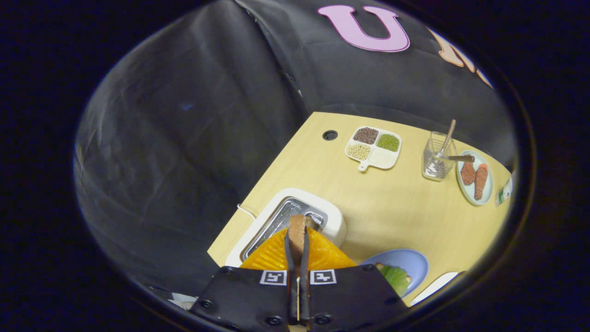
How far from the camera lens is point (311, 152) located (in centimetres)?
49.9

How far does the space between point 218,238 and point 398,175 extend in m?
0.577

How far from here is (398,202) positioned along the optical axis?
0.296 metres

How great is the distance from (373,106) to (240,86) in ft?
1.947

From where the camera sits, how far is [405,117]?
1.641 ft

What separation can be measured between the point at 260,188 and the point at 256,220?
25.9 centimetres

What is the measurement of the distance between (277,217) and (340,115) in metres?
0.540

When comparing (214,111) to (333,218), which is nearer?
(333,218)

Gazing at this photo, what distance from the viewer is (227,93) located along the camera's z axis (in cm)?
50.0

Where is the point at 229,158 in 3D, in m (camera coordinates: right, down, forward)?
(-0.296, -0.064, 0.600)

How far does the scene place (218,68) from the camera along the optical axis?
16.19 inches

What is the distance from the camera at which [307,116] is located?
78.1 cm

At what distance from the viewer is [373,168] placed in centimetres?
37.6

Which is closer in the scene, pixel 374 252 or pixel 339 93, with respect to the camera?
pixel 374 252

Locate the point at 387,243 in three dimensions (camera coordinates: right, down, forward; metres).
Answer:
(0.193, 0.178, 0.250)

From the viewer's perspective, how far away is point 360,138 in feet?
1.426

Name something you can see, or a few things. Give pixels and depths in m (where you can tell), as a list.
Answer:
- wire holder (438, 159)
- toaster (289, 220)
- smooth blue plate (407, 262): 0.193 m

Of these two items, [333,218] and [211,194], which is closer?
[333,218]
